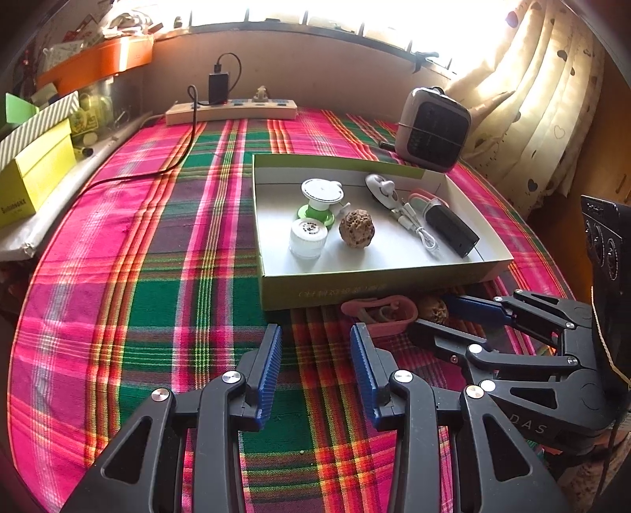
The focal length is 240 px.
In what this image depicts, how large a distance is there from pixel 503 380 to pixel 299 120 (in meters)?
0.476

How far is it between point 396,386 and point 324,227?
12.8cm

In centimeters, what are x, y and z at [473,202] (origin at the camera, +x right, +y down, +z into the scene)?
(25.6, -10.7, 32.4)

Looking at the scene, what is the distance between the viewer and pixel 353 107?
524 mm

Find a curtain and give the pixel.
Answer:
[532, 99]

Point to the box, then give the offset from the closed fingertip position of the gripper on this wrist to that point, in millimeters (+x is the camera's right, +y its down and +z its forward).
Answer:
[355,290], offset (25, -21, 19)

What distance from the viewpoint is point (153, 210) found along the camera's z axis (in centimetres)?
18.9

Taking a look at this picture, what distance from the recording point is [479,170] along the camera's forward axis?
2.124ft

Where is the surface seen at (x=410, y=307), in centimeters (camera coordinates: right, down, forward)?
(6.3, 2.6, 15.1)

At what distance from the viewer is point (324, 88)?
1.575ft

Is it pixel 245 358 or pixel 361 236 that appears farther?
pixel 361 236

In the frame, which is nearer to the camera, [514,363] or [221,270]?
[514,363]

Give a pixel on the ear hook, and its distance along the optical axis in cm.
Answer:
(379, 310), 15.1 cm

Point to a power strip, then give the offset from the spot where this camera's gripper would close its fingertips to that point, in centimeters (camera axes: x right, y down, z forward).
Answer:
[233, 113], offset (-15.0, -31.8, 22.9)

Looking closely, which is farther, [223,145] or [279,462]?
[223,145]

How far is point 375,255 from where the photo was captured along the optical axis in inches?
7.74

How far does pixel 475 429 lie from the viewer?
1.85 inches

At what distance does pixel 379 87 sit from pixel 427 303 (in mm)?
598

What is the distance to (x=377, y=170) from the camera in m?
0.248

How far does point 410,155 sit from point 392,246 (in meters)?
0.223

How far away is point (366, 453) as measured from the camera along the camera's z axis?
0.340 feet
